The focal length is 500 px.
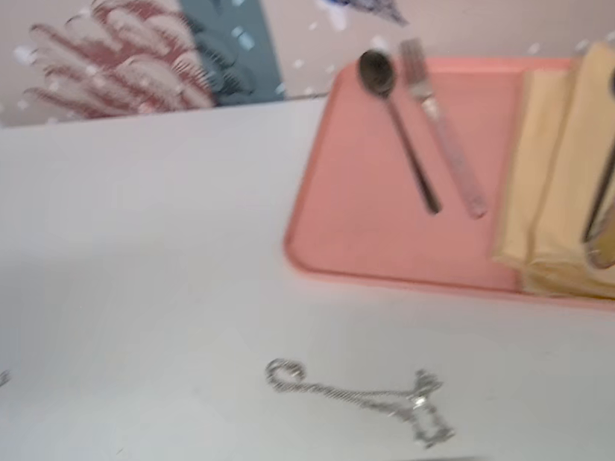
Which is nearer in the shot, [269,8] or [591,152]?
[591,152]

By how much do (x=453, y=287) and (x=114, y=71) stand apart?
1.475ft

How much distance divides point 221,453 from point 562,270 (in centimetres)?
27.8

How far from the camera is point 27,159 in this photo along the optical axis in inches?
23.41

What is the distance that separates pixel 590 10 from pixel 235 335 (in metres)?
0.458

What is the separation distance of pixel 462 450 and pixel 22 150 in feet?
1.827

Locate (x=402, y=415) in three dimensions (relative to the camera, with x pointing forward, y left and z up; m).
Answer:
(0.335, -0.067, -0.120)

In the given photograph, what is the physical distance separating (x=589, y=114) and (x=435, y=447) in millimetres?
322

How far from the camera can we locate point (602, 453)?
0.965ft

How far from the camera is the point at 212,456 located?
34.7 cm

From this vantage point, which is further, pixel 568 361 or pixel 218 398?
pixel 218 398

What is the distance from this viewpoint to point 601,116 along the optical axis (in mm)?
448

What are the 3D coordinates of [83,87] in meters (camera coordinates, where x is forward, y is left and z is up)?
(0.623, 0.257, 0.152)

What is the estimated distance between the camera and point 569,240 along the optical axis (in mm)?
379

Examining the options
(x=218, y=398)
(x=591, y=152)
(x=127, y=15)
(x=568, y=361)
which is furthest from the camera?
(x=127, y=15)

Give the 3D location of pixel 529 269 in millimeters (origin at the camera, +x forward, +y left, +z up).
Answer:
(369, -171, -28)

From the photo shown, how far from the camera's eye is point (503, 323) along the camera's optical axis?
1.178 ft

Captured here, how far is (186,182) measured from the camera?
1.711 ft

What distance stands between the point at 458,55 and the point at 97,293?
1.402 feet

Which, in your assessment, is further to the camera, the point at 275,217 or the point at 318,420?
the point at 275,217

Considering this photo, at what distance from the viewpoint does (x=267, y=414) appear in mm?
357

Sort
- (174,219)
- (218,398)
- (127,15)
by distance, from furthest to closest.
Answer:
1. (127,15)
2. (174,219)
3. (218,398)

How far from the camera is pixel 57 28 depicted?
0.575 m
